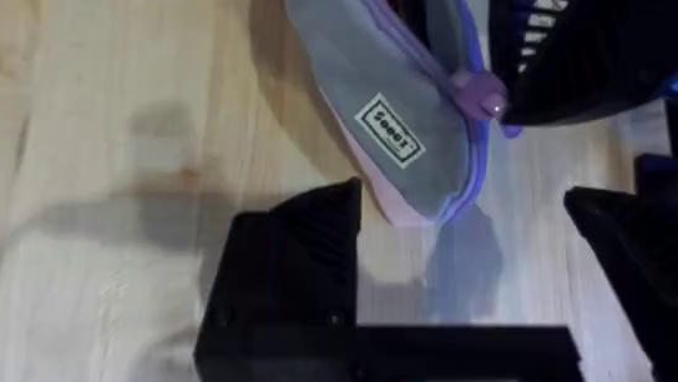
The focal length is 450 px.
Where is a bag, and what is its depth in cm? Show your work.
Pixel: (414, 100)
Endpoints: (321, 93), (477, 41)
Apparent span = sqrt((477 - 321)**2 + (93 - 41)**2) = 164 px
Actual span ~ 8.8 cm
Distance = focal length * actual span / apparent span = 450 * 8.8 / 164 = 24.1 cm
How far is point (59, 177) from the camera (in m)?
0.238
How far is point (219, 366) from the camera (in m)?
0.103
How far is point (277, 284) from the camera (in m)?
0.120
